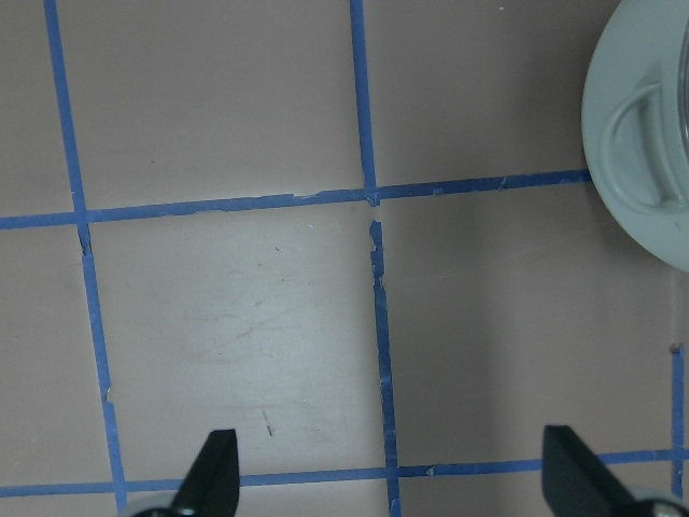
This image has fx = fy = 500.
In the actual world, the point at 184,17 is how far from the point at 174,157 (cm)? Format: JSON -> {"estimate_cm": 10.7}
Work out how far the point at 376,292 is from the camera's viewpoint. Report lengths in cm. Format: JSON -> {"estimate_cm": 40.9}
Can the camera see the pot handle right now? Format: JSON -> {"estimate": true}
